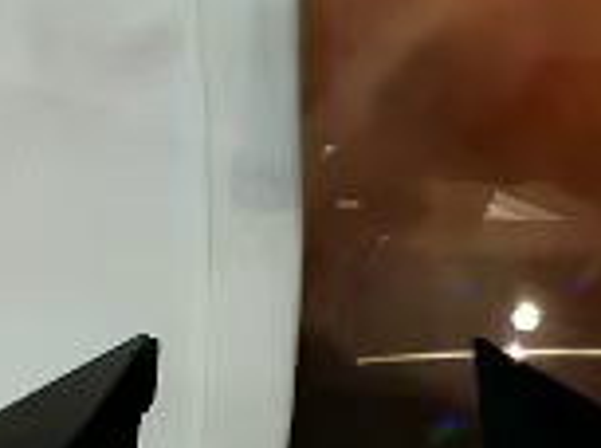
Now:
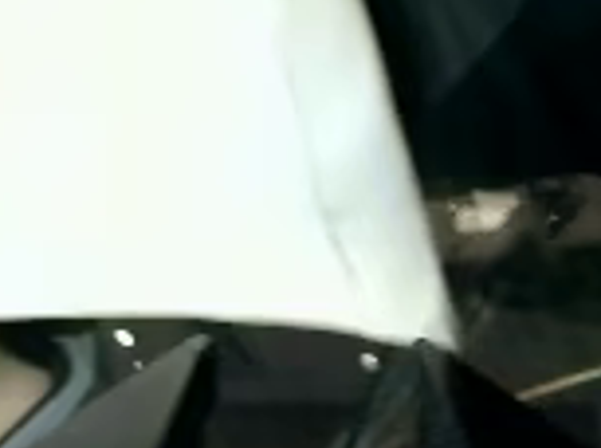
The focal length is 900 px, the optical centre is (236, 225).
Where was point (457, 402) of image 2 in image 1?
on the gripper
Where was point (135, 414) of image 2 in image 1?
on the gripper
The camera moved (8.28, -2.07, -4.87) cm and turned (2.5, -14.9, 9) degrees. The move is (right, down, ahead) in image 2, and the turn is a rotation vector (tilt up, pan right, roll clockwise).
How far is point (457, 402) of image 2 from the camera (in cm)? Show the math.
In image 1: it moves with the camera, so can't triangulate
Depth by eye ≈ 13.4 cm
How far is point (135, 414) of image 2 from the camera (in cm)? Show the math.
In image 1: it moves with the camera, so can't triangulate
Depth by eye ≈ 12.9 cm
